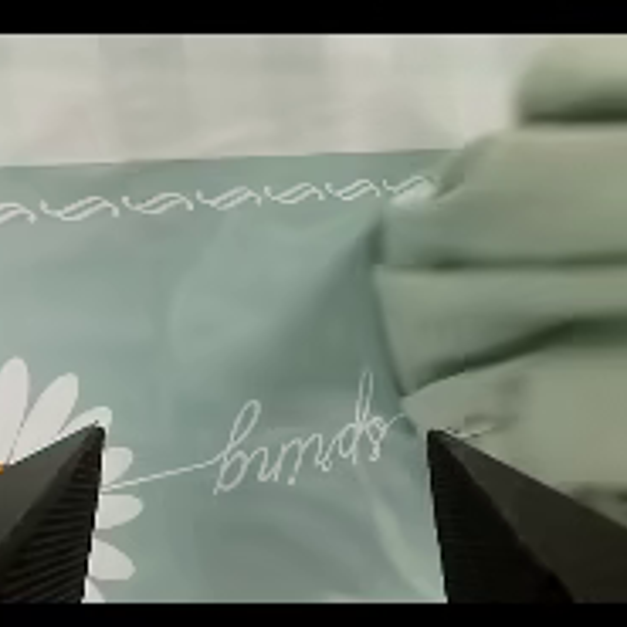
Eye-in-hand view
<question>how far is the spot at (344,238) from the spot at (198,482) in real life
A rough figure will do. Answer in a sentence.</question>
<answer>The segment joining the spot at (198,482) and the spot at (344,238) has a length of 0.14 m.</answer>
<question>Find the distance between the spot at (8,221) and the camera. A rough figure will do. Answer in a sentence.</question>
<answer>The depth of the spot at (8,221) is 0.32 m.</answer>
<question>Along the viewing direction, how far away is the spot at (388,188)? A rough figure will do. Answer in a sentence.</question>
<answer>The spot at (388,188) appears at a camera distance of 0.42 m.</answer>
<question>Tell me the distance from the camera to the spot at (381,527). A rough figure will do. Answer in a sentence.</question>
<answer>The range from the camera to the spot at (381,527) is 0.40 m.</answer>
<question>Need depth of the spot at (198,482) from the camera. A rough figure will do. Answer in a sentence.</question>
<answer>In this image, the depth of the spot at (198,482) is roughly 0.35 m.</answer>
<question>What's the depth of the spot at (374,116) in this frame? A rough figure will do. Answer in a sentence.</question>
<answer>The z-distance from the camera to the spot at (374,116) is 0.42 m.</answer>
